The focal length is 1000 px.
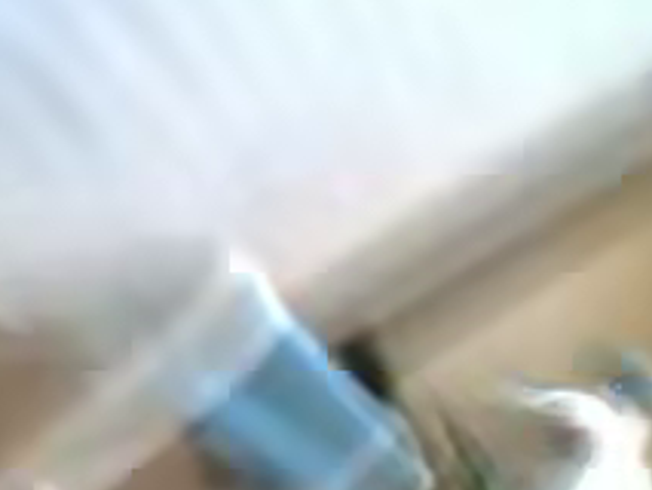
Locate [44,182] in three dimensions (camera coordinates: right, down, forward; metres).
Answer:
(-0.208, -0.045, 0.737)

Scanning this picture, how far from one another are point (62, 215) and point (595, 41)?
19.12 inches

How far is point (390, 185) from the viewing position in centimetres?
94.7

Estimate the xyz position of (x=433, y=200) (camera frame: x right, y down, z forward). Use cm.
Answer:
(10.7, -4.3, 100.4)

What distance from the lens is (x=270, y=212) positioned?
899 mm

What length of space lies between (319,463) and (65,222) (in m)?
0.331

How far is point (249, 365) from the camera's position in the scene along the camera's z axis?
467 mm

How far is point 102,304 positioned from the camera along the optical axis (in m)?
0.900

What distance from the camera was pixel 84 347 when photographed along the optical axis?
94.7cm

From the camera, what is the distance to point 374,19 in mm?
751

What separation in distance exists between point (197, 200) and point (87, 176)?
0.108 m

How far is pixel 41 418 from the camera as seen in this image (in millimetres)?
801

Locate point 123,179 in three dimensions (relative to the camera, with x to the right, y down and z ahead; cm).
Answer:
(-15.6, -5.0, 77.1)

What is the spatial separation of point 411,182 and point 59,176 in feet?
1.162

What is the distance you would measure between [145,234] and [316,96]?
18.8 cm

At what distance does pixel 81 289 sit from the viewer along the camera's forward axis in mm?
867

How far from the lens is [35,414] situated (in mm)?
792

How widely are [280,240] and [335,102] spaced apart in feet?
0.580
